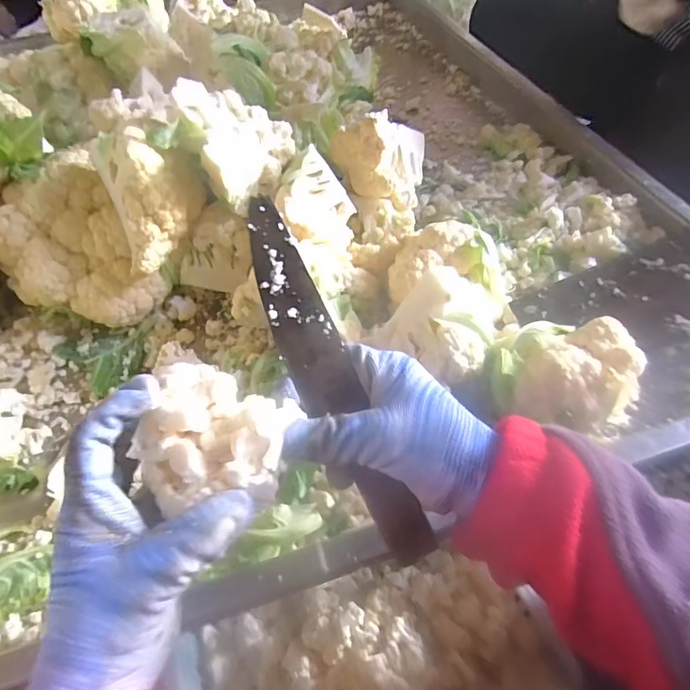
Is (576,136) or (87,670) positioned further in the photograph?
(576,136)

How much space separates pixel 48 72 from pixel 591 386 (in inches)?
25.83

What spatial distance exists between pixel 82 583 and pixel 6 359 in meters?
0.368

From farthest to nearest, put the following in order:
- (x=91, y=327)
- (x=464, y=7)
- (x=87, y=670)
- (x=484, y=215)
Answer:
(x=464, y=7) > (x=484, y=215) > (x=91, y=327) > (x=87, y=670)

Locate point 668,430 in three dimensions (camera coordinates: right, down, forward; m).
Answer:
(0.236, 0.062, 0.357)

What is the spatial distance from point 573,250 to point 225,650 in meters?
0.552

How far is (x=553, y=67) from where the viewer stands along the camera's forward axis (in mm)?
990

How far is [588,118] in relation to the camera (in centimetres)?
92.2

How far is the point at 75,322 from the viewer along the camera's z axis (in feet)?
1.709

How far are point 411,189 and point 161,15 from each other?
52.8 centimetres

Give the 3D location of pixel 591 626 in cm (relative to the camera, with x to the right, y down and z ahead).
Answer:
(11.7, 13.3, 23.1)

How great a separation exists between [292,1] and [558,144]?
0.680 metres

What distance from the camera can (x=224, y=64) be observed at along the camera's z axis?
0.549m

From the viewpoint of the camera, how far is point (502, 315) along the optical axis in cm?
48.0

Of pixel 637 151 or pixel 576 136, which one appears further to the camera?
pixel 637 151

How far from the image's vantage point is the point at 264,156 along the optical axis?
1.436ft

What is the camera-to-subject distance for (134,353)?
0.486m

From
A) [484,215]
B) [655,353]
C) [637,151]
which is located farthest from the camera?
[637,151]

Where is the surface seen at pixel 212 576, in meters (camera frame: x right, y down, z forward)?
(-0.090, 0.157, 0.333)

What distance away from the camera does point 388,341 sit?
1.411 feet

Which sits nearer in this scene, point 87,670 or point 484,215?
point 87,670

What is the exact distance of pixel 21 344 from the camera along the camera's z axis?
50.4 cm

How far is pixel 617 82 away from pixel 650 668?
39.12 inches
